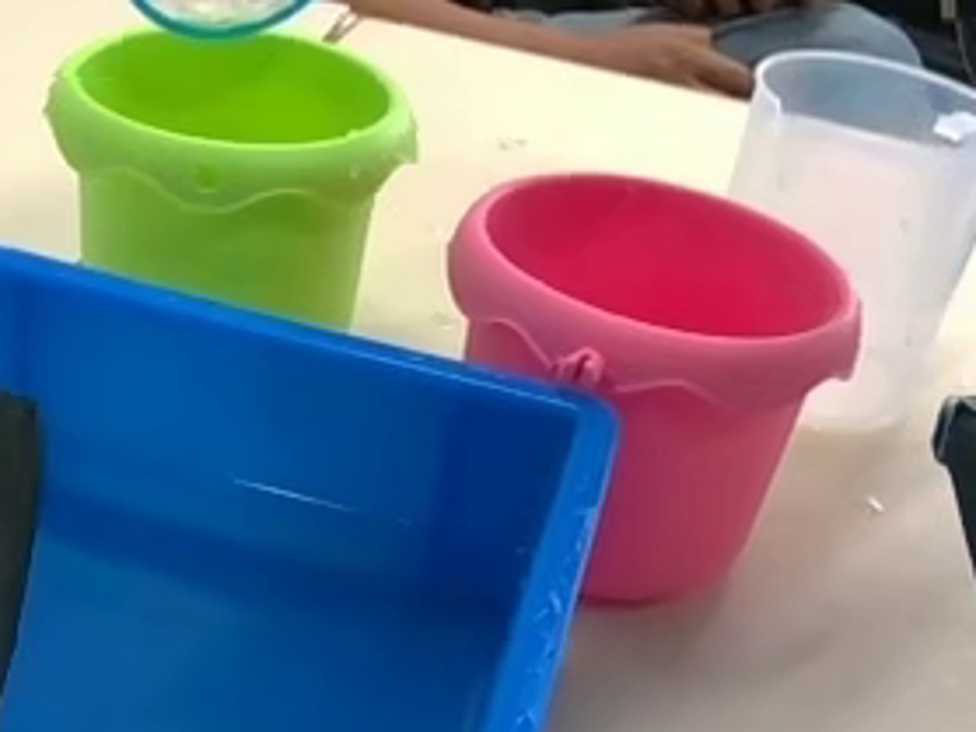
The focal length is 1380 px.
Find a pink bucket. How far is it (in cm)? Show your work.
Position in the image: (655, 295)
Opposite edges: (586, 176), (757, 517)
Size in the image = √((757 − 586)² + (517 − 176)²) = 381 px
True size ≈ 11.1 cm
Depth = focal length × true size ÷ size in the image = 1380 × 11.1 ÷ 381 = 40.2 cm
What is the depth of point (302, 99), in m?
0.457
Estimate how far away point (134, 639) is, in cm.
33.2
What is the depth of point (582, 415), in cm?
31.4
